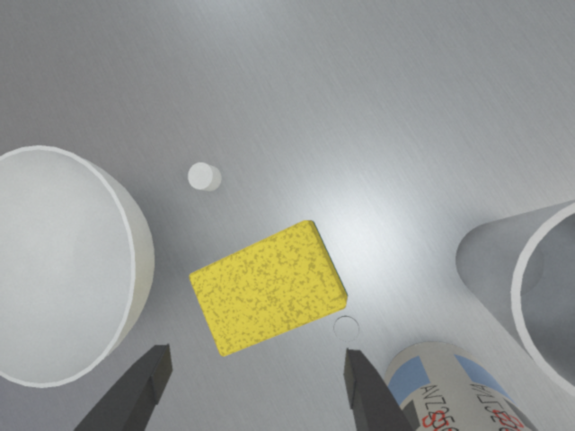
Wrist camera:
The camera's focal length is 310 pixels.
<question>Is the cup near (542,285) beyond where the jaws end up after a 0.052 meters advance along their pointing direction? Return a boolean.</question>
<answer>true</answer>
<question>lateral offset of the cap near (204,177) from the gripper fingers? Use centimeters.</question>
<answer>left 5.7 centimeters</answer>
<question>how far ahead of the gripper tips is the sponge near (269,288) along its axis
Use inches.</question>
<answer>3.7 inches</answer>
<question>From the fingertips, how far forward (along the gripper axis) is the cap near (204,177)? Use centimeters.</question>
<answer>15.0 centimeters</answer>
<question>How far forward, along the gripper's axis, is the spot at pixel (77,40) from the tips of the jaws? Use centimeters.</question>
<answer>24.6 centimeters</answer>
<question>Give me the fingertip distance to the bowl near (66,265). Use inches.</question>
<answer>10.3 inches</answer>
